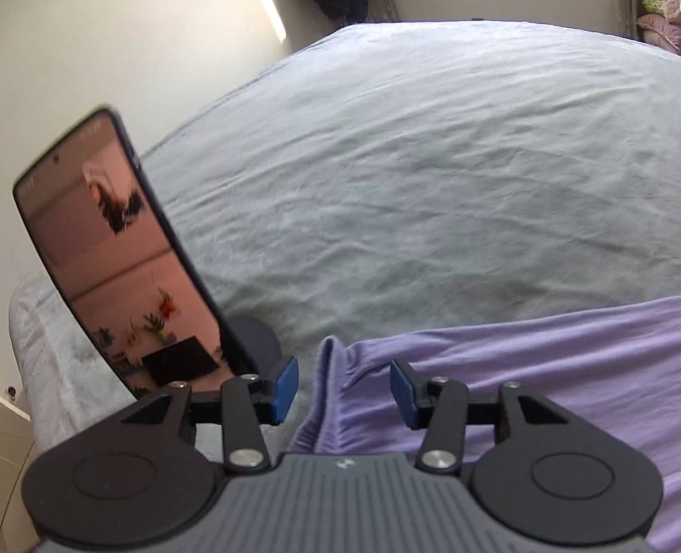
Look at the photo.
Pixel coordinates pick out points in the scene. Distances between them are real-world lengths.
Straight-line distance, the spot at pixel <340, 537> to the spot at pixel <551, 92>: 562 mm.
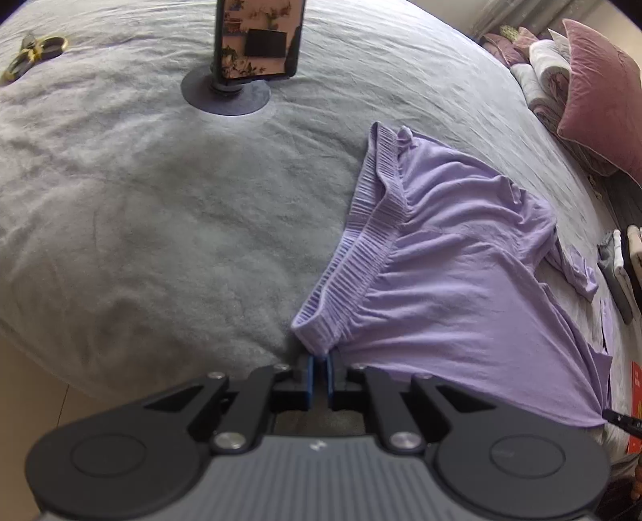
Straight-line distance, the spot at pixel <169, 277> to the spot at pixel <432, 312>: 170 mm.
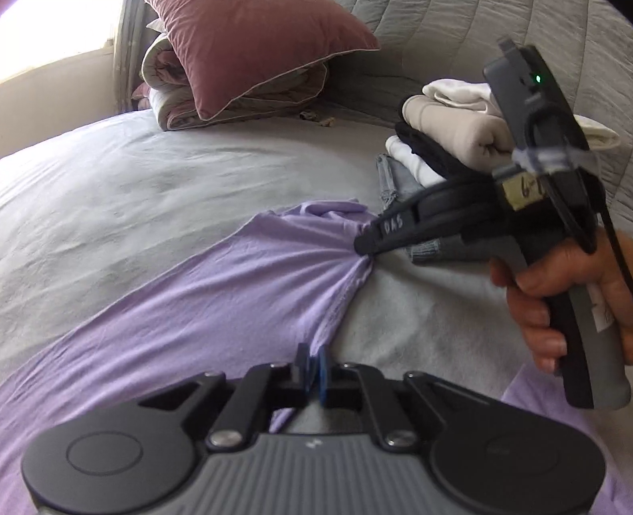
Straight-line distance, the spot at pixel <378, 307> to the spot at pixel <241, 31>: 588 mm.
